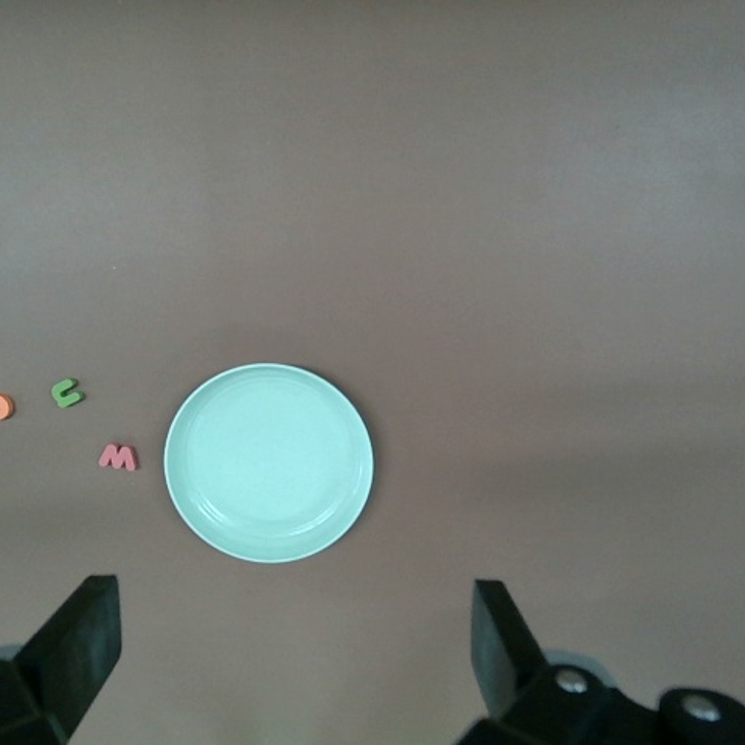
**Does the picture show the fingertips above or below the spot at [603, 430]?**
Below

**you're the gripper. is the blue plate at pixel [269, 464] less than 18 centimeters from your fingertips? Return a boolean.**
False

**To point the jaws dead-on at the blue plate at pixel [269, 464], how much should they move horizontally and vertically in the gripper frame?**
5.5 centimeters left / 7.8 centimeters down

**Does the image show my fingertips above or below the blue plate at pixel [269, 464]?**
Below

